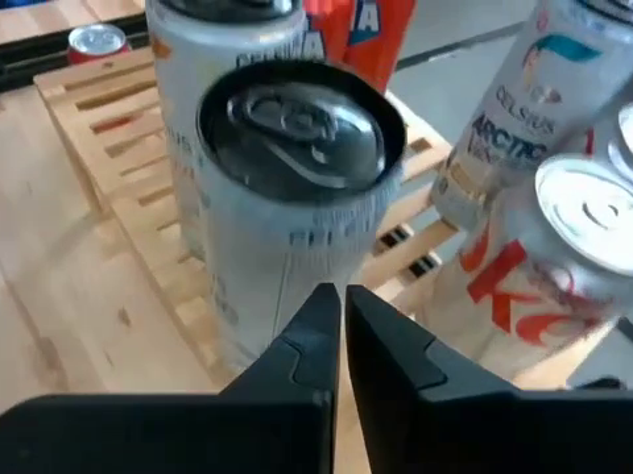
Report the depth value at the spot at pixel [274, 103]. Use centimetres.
12.2
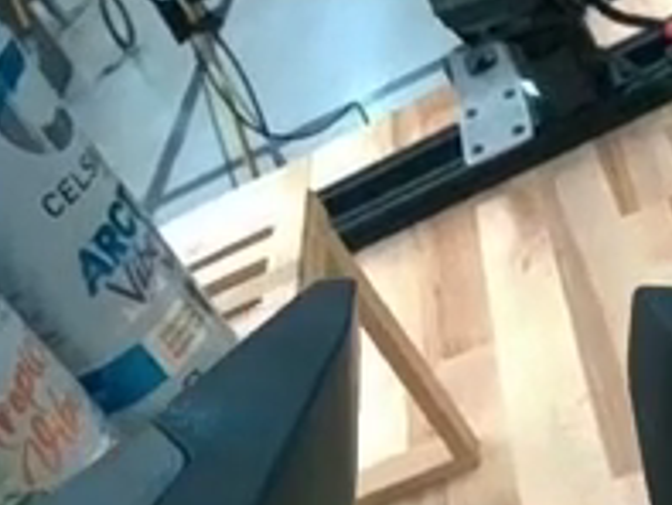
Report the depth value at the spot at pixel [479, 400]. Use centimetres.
59.0
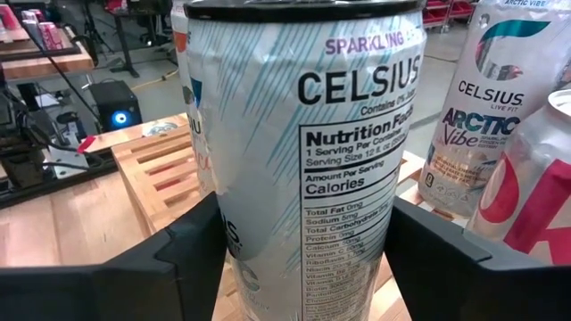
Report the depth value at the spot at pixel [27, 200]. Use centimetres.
48.7
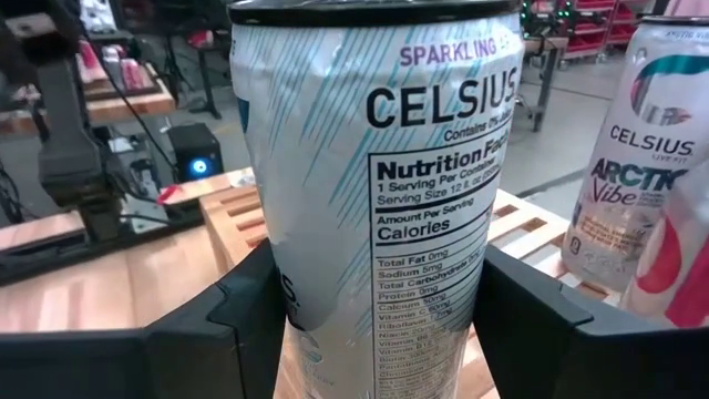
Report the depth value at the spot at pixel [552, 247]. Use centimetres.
27.5
